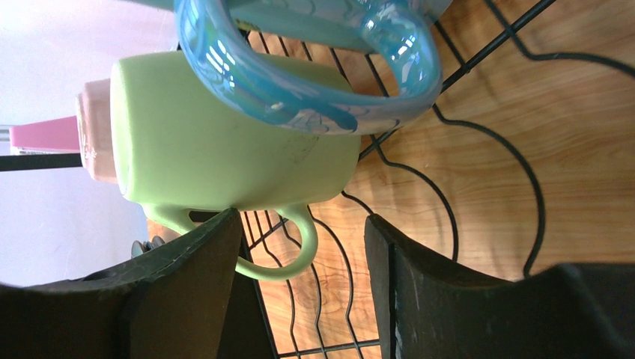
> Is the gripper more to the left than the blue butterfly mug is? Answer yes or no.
Yes.
